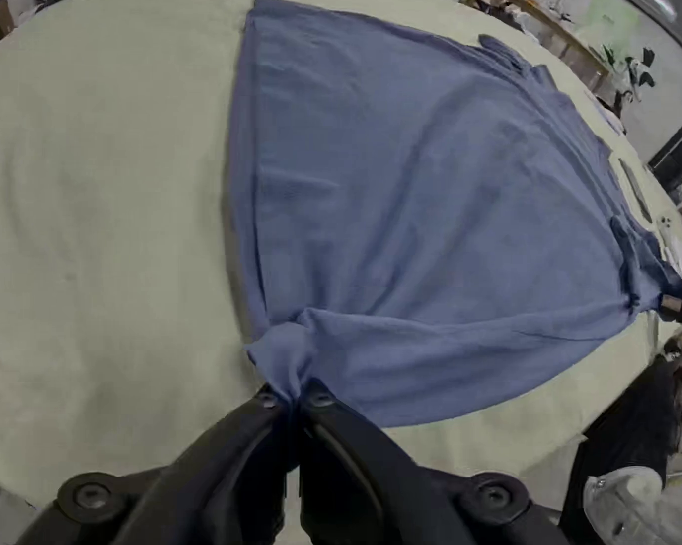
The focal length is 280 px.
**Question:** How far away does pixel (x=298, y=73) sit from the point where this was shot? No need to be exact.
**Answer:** about 20 centimeters

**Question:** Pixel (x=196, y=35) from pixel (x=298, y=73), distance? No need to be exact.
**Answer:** about 14 centimeters

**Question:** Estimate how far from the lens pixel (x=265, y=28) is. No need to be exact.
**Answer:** about 22 centimeters

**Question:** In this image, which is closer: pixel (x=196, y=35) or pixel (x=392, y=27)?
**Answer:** pixel (x=196, y=35)

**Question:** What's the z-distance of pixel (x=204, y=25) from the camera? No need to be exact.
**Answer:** about 21 centimeters

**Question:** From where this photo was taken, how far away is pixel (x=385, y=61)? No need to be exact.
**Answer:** about 25 centimeters

